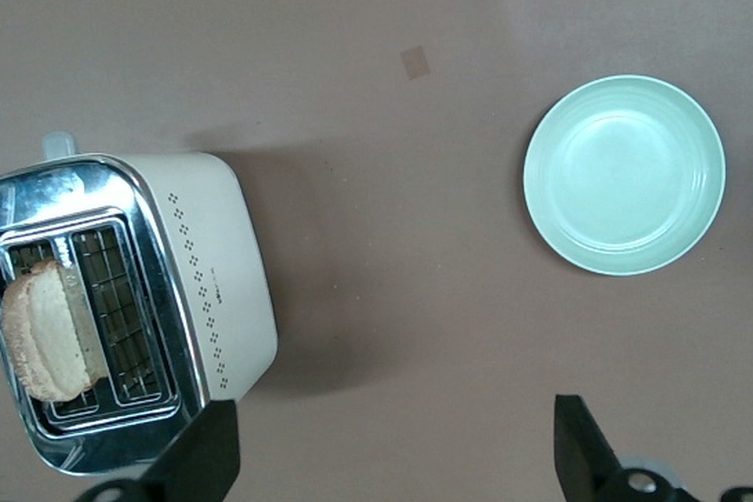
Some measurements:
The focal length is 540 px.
Q: gripper has to go right for the slice located at x=53, y=345? True or false?
A: false
Q: fingertips to the toaster, full move in tool frame pls
A: To land the fingertips on the toaster, translate the gripper 19.9 cm left, 2.4 cm up and 23.8 cm forward.
Q: How much left-right adjustment before the fingers are lined up with the mint-green plate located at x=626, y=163?
A: Measured sideways from the fingers, the position of the mint-green plate is 20.8 cm right.
Q: how far away is the mint-green plate from the camera in this shot
A: From the viewpoint of this photo, the mint-green plate is 54.8 cm away.
